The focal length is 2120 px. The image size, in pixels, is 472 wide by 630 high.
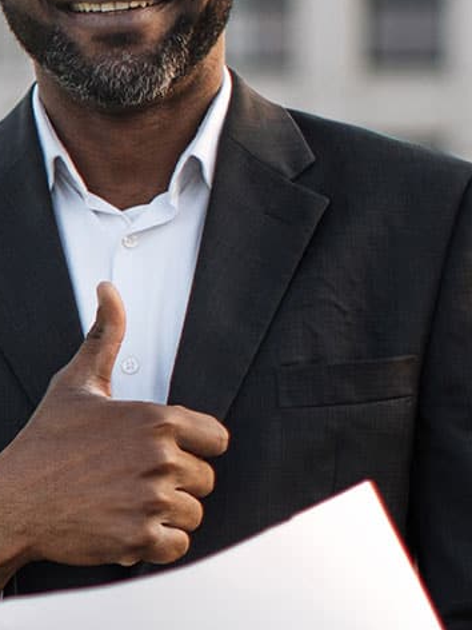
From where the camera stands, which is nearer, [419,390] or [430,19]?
[419,390]

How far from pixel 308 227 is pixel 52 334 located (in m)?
0.33

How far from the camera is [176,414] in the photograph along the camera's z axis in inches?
79.9

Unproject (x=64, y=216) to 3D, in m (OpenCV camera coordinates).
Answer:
(-0.21, -0.12, 2.59)

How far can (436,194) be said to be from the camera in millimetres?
2490

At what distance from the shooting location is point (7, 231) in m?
2.52

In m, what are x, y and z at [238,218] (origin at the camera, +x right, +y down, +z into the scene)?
(0.00, -0.11, 2.50)

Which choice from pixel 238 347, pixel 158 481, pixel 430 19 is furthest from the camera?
pixel 430 19

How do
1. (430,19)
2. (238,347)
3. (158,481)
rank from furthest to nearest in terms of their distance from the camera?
(430,19)
(238,347)
(158,481)

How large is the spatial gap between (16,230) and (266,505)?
0.46 m

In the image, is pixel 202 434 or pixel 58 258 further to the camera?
pixel 58 258

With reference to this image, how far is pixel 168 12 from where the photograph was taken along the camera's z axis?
240 centimetres

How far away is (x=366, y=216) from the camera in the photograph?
2498 millimetres

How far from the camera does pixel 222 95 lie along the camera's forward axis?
2.61 meters

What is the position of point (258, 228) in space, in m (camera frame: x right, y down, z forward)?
(0.03, -0.10, 2.49)

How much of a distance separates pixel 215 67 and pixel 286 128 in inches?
5.1

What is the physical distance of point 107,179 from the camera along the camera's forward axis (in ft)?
8.40

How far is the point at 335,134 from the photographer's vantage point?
2629mm

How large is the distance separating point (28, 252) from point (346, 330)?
0.39 m

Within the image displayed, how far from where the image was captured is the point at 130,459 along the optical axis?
202 cm

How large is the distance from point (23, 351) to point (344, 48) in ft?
69.6

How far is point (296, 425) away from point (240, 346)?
11cm

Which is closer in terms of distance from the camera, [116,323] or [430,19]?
[116,323]
